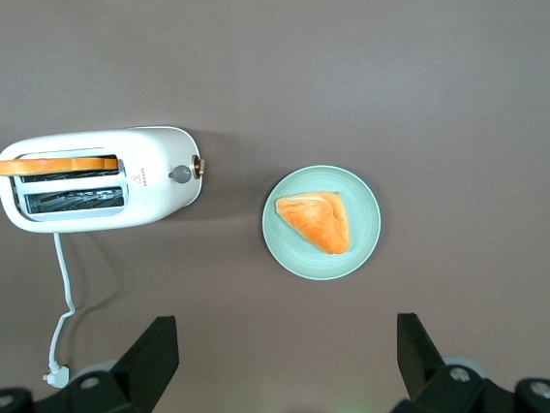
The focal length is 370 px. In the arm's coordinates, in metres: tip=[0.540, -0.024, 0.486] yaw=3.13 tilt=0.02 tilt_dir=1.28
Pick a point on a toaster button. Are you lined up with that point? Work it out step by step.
Toaster button: pixel (180, 174)
Where the gripper would land: (311, 172)
Gap right in the image: about -0.173 m
Gap up in the image: about 0.017 m
Image right, in the arm's axes = (cos(yaw), sin(yaw)) = (cos(3.13), sin(3.13)) = (-1.000, 0.012)
Image up, in the arm's axes = (-sin(yaw), cos(yaw)) = (-0.012, -1.000)
Move = gap right * image right + gap up * image up = -0.173 * (-1.000, 0.012) + 0.017 * (-0.012, -1.000) = (0.173, -0.019) m
New position = tip + move = (0.540, -0.024) + (0.173, -0.019) = (0.713, -0.043) m
Distance to move = sqrt(0.173^2 + (-0.019)^2) = 0.174 m
Lined up (within 0.02 m)? 0.174 >= 0.02, so no
